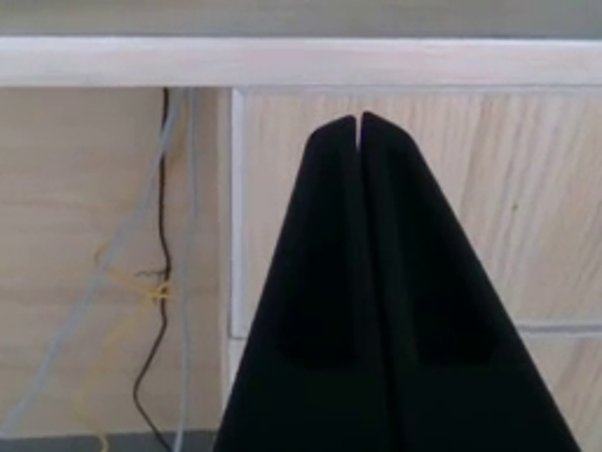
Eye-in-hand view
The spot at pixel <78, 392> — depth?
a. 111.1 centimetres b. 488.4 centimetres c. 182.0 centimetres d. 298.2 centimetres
a
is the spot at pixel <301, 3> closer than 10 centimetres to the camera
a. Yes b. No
b
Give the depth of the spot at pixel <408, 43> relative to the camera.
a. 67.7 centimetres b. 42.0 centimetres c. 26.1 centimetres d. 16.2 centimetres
c
